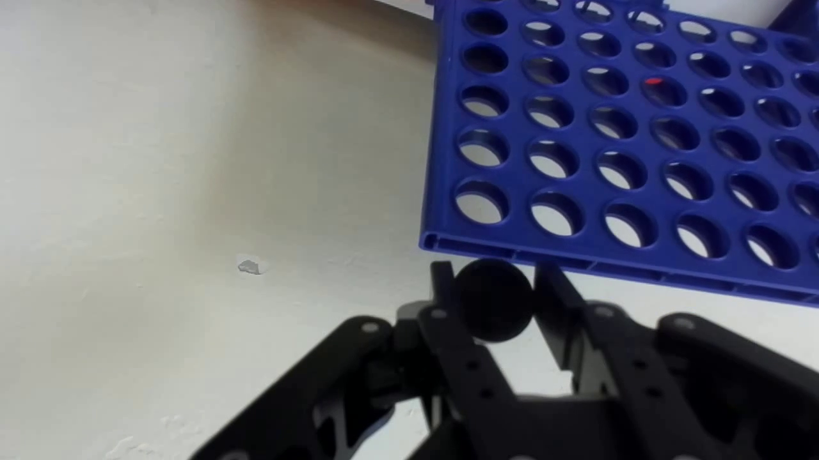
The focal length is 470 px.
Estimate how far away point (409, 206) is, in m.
0.35
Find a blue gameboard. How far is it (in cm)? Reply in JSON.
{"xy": [647, 149], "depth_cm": 23.1}
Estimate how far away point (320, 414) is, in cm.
9.1
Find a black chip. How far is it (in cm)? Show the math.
Location: (492, 308)
Edge pixels: (494, 259), (494, 342)
Size in the image = 342 - 259 = 83 px
Actual size ≈ 3.0 cm
Depth = focal length × actual size / size in the image = 470 × 3.0 / 83 = 17.0 cm
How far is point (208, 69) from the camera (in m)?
0.35
